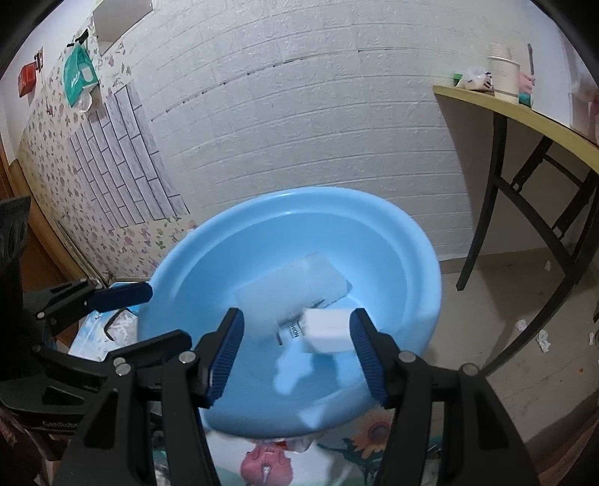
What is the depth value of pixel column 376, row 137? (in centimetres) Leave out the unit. 55.5
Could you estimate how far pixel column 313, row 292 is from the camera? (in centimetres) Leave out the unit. 23.6
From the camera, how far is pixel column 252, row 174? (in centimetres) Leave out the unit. 68.8
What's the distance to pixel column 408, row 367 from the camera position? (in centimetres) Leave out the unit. 6.6
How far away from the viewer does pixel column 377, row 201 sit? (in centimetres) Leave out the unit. 21.0
